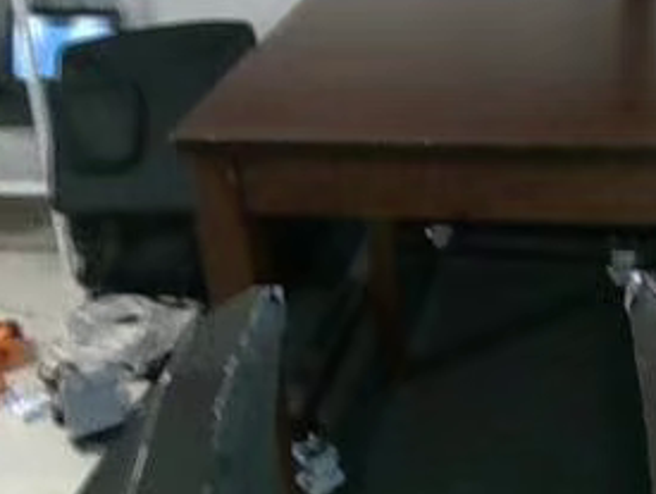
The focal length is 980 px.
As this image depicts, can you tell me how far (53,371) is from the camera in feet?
5.089

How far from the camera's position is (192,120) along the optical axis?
76.6 cm

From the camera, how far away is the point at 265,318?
100mm

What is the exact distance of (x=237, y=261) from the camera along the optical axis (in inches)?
30.40

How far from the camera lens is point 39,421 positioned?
1464mm

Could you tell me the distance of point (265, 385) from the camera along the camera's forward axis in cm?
9.9

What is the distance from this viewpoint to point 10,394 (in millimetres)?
1514

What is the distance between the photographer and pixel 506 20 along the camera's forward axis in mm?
929

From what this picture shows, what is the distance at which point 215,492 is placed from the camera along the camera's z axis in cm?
7.6
